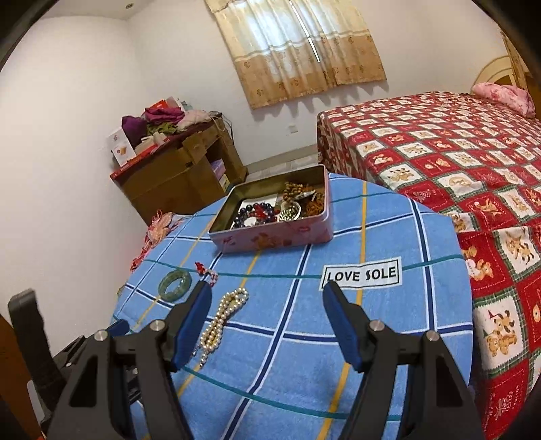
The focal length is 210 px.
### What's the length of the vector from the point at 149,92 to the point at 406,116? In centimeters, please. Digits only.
232.0

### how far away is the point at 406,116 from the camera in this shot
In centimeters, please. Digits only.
61.6

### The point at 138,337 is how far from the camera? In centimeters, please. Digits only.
6.1

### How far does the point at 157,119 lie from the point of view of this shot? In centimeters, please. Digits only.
126.4

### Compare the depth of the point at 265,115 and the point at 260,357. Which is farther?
point at 265,115

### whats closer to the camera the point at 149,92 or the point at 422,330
point at 422,330

